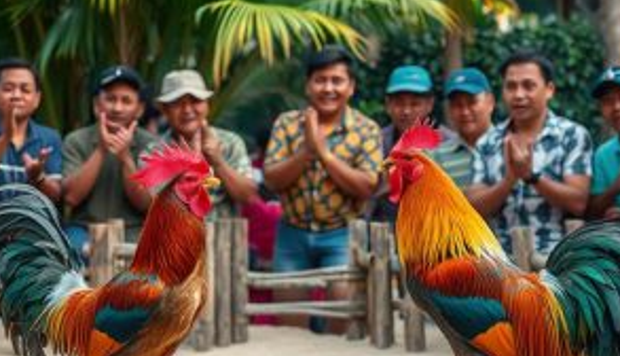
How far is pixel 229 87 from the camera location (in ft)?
38.4

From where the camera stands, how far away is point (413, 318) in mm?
8968

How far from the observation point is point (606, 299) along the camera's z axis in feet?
17.4

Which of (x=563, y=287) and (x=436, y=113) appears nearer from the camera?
(x=563, y=287)

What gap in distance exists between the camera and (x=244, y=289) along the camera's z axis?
30.5 ft

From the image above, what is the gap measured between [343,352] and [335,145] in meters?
1.40

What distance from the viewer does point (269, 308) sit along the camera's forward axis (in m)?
9.43

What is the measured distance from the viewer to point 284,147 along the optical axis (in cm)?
943

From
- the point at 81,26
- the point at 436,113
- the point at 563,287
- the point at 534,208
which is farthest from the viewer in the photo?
the point at 436,113

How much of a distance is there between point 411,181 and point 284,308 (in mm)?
3990

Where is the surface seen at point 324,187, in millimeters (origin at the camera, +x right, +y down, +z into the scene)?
(100, 65, 9411)

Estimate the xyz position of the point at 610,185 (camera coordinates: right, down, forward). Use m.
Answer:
(1.84, 0.05, 8.56)

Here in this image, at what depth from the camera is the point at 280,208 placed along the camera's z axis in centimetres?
1041

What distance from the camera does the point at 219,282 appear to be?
30.0 feet

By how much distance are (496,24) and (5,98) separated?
7.57m

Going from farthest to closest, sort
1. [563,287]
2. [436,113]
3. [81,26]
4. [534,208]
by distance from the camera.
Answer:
[436,113] → [81,26] → [534,208] → [563,287]

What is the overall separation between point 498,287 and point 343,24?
5.78 metres

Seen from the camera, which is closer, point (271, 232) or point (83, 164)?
point (83, 164)

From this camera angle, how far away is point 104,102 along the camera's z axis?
8875mm

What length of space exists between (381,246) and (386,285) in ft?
0.84

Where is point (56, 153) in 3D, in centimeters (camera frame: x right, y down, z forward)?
(-165, -16, 911)

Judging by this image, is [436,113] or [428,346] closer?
[428,346]

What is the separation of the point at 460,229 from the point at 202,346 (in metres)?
3.93
